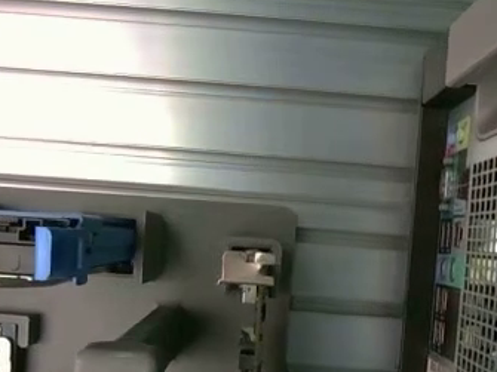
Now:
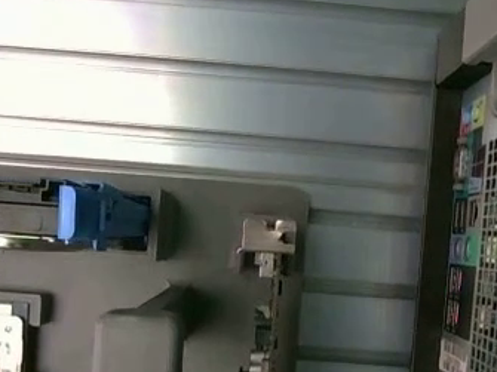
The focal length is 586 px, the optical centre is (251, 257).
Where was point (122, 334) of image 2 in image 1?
[100, 369]
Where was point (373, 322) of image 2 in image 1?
[360, 340]
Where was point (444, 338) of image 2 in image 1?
[430, 358]
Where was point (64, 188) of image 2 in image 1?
[40, 230]
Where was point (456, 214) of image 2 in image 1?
[442, 234]
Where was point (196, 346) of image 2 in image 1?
[184, 365]
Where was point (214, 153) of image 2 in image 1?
[204, 172]
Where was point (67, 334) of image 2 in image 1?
[55, 354]
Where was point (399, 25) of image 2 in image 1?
[386, 44]
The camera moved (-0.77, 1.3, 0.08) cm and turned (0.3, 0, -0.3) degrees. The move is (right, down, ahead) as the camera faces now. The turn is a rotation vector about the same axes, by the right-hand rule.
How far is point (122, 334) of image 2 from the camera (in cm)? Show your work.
Match in image 1: (100, 369)
Lens distortion: small
With the camera's turn undone = (100, 369) rotated by (-0.3, 0, 0.3) degrees = (99, 371)
Shift in y = 371 − 334 = 37 px
Pixels from centre = 371 − 257 = 114 px
Depth = (focal length × move down − pixels from centre × move ahead) / shift = (586 × 1.3 − 114 × 0.08) / 37 = (761.8 − 9.12) / 37 = 752.68 / 37 = 20.3 cm
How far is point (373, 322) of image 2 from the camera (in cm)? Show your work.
Match in image 1: (360, 340)
Lens distortion: small
With the camera's turn undone = (360, 340) rotated by (-0.3, 0, 0.3) degrees = (360, 344)
Shift in y = 344 − 322 = 22 px
Pixels from centre = 344 − 257 = 87 px
Depth = (focal length × move down − pixels from centre × move ahead) / shift = (586 × 1.3 − 87 × 0.08) / 22 = (761.8 − 6.96) / 22 = 754.84 / 22 = 34.3 cm
